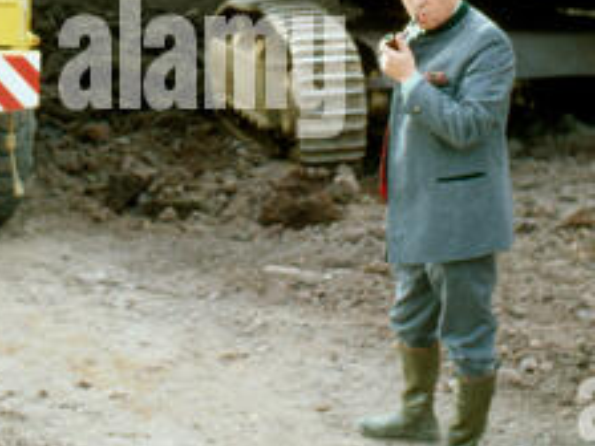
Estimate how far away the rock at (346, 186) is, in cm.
852.0
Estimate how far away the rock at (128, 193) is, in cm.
868.0
